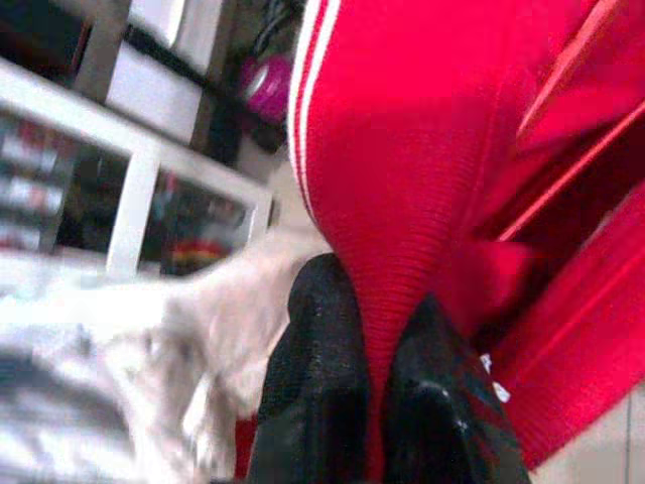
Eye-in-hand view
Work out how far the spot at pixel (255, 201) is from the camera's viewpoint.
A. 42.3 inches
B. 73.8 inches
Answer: A. 42.3 inches
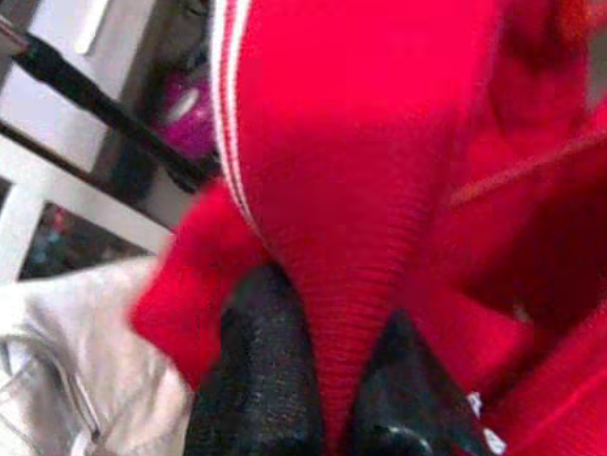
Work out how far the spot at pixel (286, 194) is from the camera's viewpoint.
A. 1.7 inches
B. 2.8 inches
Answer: B. 2.8 inches
